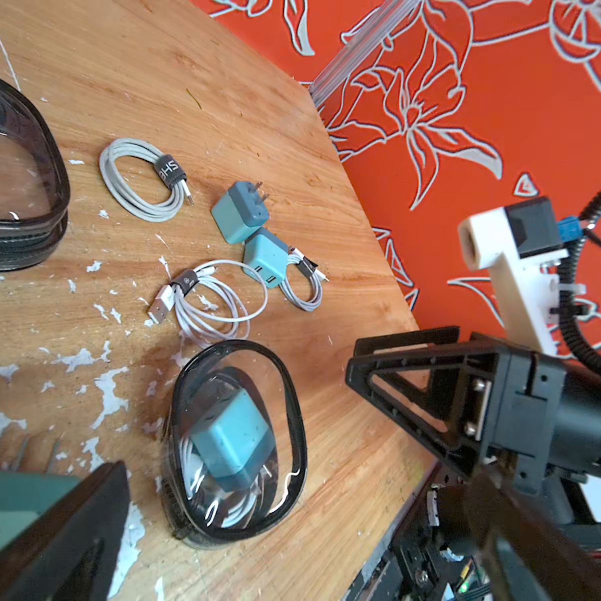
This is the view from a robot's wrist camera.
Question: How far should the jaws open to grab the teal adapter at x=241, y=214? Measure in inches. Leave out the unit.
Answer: 2.0

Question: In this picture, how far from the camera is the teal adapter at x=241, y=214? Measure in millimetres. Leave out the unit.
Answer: 319

